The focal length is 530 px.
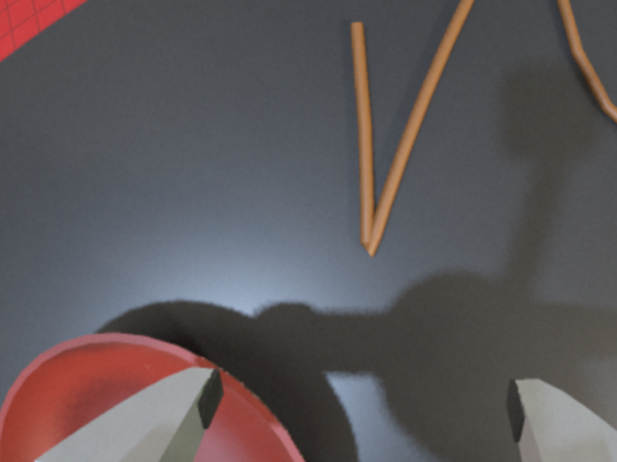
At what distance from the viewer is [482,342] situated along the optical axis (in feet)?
0.656

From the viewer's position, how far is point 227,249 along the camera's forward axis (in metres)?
0.215

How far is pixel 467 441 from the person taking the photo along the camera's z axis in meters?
0.198

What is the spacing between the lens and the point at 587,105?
0.657 feet

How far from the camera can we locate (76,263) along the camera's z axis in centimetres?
22.4

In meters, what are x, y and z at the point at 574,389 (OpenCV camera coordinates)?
(0.107, 0.067, 0.193)

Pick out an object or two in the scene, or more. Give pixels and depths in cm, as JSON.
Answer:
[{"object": "bowl", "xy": [81, 397], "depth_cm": 20.5}]

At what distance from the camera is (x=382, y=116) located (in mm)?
211

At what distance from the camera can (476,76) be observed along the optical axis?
207 millimetres

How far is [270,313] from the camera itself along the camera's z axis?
211 mm
